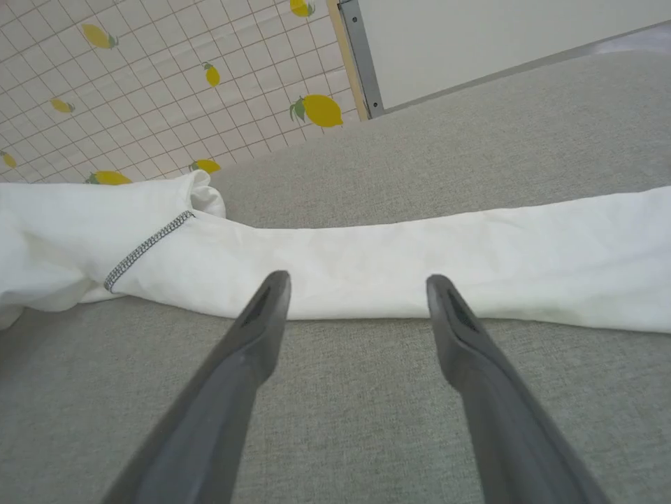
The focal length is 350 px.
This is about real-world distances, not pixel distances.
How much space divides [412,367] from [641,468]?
87 millimetres

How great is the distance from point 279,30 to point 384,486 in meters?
0.808

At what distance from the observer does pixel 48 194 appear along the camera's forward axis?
0.262 meters

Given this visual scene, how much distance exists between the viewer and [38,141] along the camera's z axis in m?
0.841

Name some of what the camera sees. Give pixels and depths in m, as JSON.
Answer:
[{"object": "sleeve", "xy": [457, 258], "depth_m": 0.185}, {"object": "white panel", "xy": [514, 35], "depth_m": 0.869}]

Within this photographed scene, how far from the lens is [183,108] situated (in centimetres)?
80.8

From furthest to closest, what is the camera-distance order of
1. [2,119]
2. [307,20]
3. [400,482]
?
[2,119] > [307,20] > [400,482]

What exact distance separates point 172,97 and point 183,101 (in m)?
0.023

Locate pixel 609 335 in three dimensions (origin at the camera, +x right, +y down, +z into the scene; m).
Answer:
(0.119, 0.036, 0.142)

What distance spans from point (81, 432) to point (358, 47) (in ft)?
3.080

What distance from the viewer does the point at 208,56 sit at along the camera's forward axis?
734 mm

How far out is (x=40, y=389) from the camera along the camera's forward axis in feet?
0.680

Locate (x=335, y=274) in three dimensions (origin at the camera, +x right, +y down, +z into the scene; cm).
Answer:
(0.0, 1.3, 20.4)

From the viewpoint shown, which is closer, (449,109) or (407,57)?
(449,109)

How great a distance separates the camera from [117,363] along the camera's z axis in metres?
0.204

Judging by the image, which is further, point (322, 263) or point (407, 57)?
point (407, 57)

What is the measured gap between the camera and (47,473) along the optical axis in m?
0.165

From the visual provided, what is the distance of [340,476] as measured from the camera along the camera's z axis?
0.137 meters
